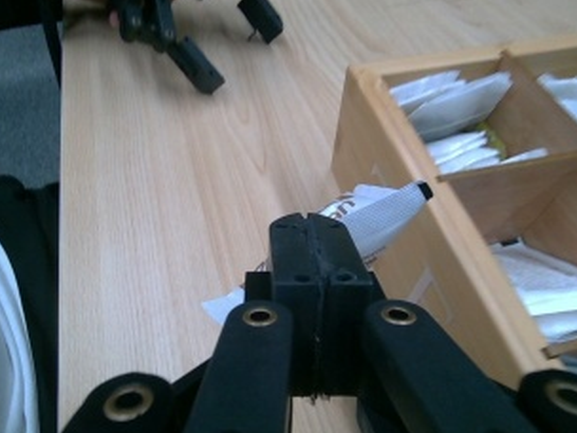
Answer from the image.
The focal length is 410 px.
### Less than 43cm between the lens and the spot at (414, 97)?
A) Yes B) No
A

### Is the spot at (391, 156) at a shallower depth than the spot at (177, 302)?
A) Yes B) No
A

### What distance separates the box at (407, 251) from the spot at (391, 156)?
A) 4.2cm B) 9.0cm
A

### Give the 3D distance separating the spot at (177, 302) and the spot at (259, 405).
A) 16.7cm B) 54.0cm C) 9.3cm D) 30.1cm
A

### Figure out the depth difference between the spot at (245, 175) and the closer box at (407, 251)
A) 4.7cm B) 13.1cm C) 21.8cm D) 7.9cm
D

### distance the spot at (245, 175) and the spot at (414, 97)
A) 19.5cm B) 34.1cm C) 11.1cm D) 6.4cm
C

